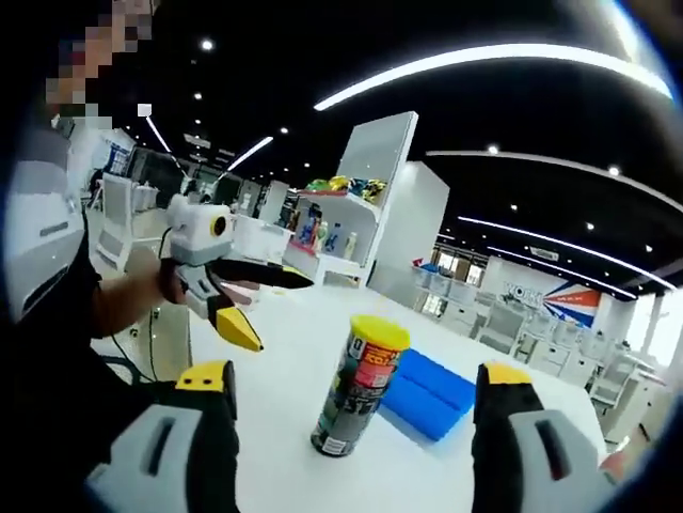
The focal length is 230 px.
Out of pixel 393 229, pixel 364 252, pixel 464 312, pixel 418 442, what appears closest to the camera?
pixel 418 442

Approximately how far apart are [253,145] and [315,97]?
2.749 meters

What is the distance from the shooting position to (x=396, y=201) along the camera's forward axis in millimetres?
3211

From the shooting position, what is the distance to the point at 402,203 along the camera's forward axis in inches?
124.71

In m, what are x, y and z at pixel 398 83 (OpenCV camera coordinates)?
(0.521, -1.997, 1.994)

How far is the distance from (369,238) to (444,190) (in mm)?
2977

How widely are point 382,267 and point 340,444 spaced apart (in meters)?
2.945

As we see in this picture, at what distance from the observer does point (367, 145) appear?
1.665 metres

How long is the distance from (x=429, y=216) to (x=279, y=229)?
2970mm

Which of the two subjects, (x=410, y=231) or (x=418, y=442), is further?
(x=410, y=231)

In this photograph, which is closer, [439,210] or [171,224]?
[171,224]

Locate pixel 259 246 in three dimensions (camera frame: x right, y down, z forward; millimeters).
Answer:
(-501, -57, 1132)

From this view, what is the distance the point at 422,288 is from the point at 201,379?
117.33 inches

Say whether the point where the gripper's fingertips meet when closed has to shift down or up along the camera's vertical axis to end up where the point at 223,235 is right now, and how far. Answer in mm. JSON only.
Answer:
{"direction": "up", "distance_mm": 81}

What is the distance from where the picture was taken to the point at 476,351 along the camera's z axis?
851 millimetres

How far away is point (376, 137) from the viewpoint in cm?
161.1

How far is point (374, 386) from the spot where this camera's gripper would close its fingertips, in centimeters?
11.3

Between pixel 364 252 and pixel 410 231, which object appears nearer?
pixel 364 252

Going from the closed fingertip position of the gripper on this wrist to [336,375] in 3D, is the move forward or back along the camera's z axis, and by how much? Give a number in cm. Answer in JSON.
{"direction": "forward", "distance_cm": 10.3}

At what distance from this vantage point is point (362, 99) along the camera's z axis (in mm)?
2491

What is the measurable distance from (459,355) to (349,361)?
0.743 metres

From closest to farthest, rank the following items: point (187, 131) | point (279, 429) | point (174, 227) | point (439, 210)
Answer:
point (174, 227) → point (279, 429) → point (439, 210) → point (187, 131)

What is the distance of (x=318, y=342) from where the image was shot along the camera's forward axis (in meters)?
0.579

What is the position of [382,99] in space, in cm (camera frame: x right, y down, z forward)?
(37.7, -203.6, 238.6)

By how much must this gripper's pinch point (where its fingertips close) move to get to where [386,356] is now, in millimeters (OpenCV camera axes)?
(21, 42, 76)

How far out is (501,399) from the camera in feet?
0.197

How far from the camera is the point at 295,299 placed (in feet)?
2.806
